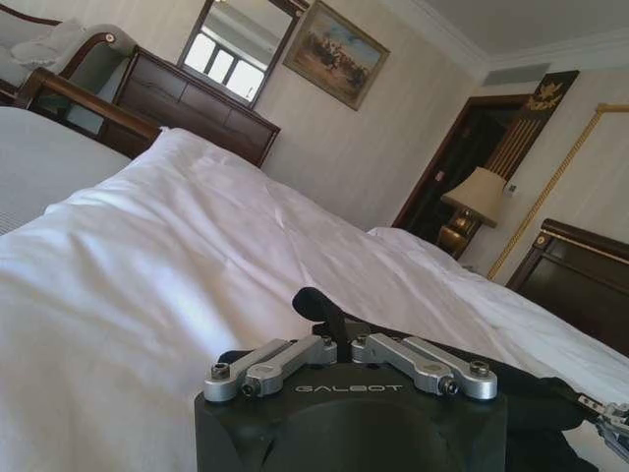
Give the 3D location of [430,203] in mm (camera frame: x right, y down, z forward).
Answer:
(1151, -390, 3911)

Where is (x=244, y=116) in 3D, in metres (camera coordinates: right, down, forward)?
(-0.555, -0.956, 2.953)

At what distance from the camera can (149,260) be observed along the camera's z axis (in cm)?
33.4

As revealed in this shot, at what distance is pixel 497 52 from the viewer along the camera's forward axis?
3.543m

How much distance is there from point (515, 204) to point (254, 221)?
2531mm

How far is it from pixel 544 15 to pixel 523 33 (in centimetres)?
32.7

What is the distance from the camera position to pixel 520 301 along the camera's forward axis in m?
1.275

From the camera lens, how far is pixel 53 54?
245.6 cm

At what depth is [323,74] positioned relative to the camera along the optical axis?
342.4 centimetres

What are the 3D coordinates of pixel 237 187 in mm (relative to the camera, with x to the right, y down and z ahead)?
(-191, -130, 930)

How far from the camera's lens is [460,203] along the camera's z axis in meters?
2.633

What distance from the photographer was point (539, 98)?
291.5 cm

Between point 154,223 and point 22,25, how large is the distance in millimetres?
3352

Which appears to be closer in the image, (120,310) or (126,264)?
(120,310)

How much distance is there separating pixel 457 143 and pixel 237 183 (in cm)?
333.0

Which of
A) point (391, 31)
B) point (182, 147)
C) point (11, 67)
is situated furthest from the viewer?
point (391, 31)

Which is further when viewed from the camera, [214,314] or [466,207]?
[466,207]

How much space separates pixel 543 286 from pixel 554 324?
51.28 inches

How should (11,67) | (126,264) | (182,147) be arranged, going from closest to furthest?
1. (126,264)
2. (182,147)
3. (11,67)

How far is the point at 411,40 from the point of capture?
351.0 centimetres

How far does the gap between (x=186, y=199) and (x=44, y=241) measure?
0.311 m

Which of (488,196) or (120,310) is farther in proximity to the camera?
(488,196)

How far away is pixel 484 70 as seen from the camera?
373.7 centimetres
